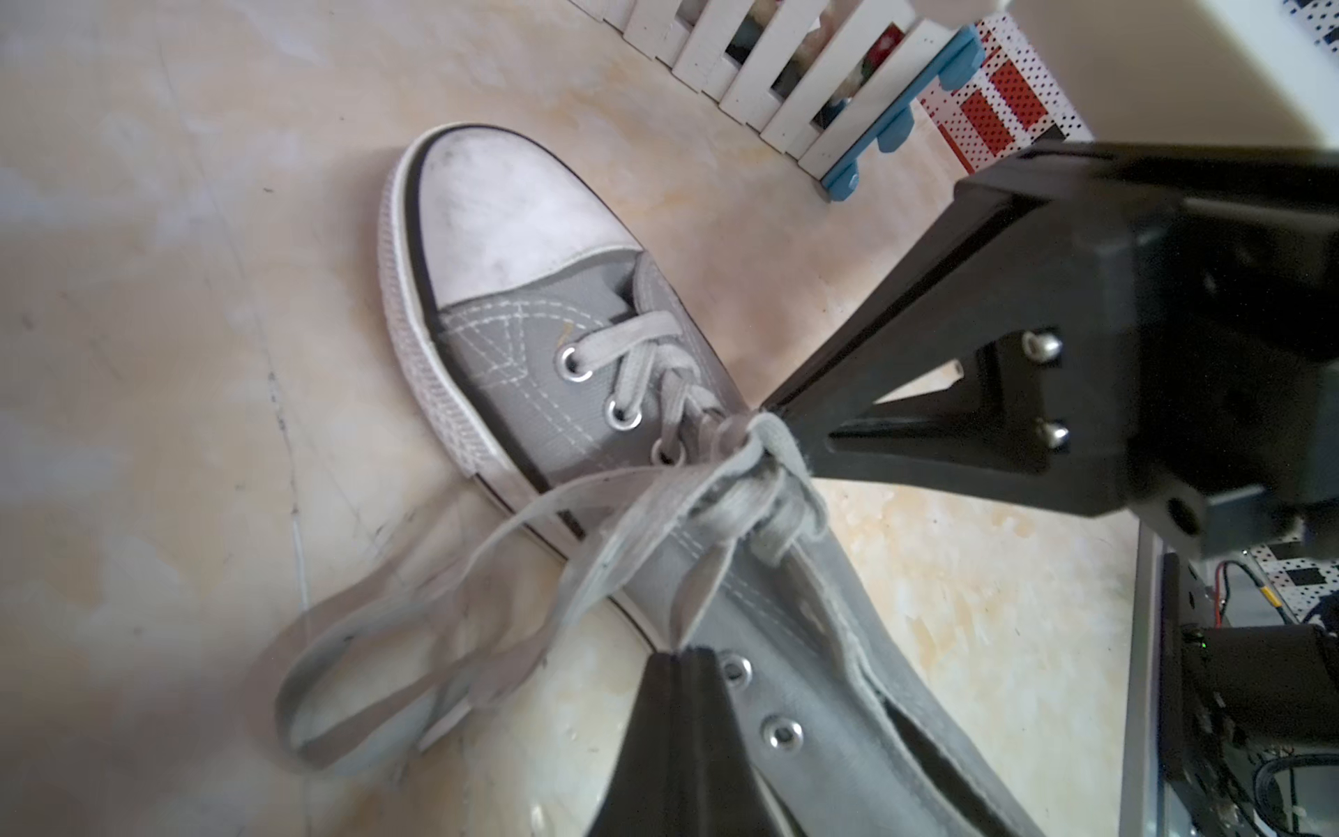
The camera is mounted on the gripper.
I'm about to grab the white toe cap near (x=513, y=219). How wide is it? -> Around 49 mm, I'd say.
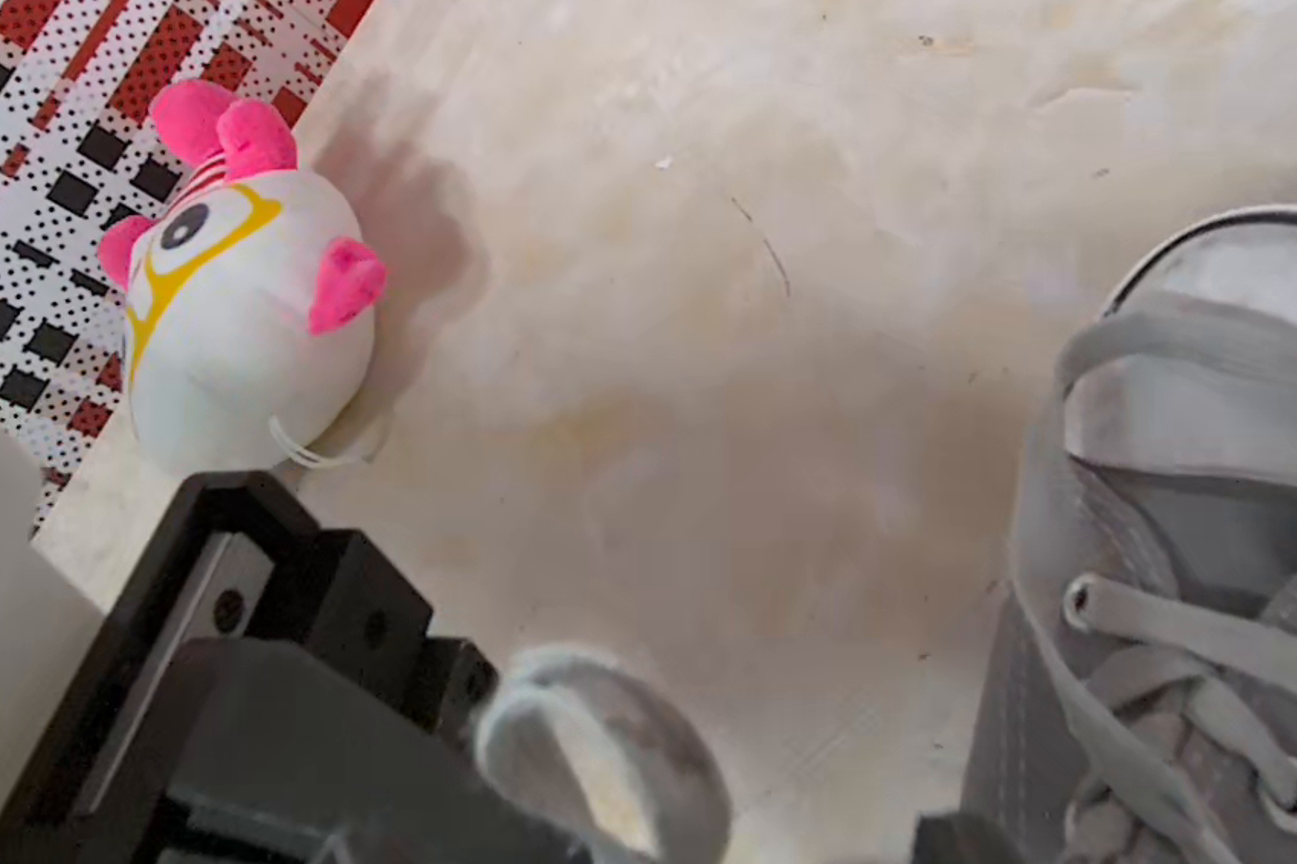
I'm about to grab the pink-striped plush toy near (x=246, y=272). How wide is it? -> Around 97 mm, I'd say.
